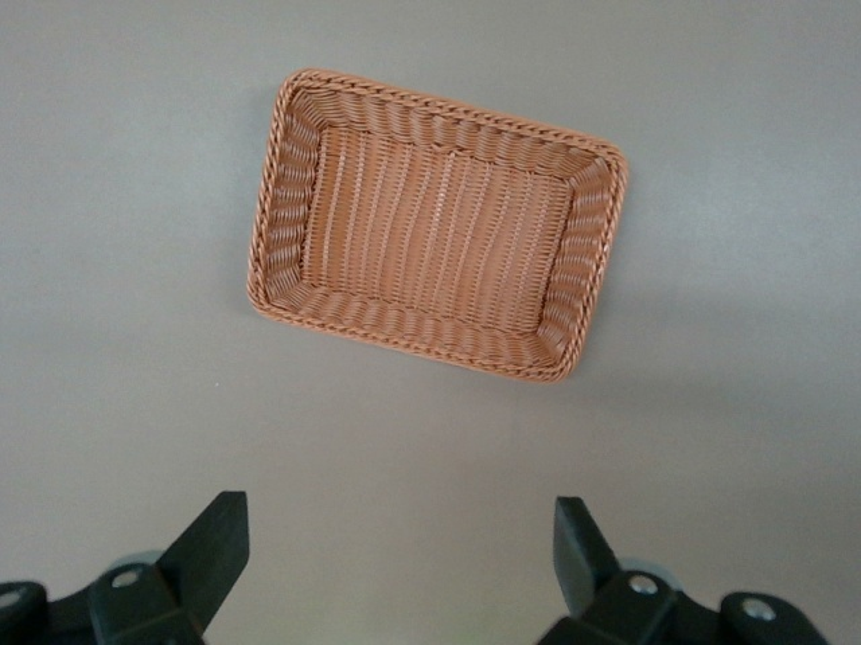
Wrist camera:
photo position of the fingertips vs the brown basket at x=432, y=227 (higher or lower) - Lower.
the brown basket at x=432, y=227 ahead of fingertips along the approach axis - 41.6 centimeters.
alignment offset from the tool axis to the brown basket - 0.7 centimeters to the right; 13.6 centimeters up.
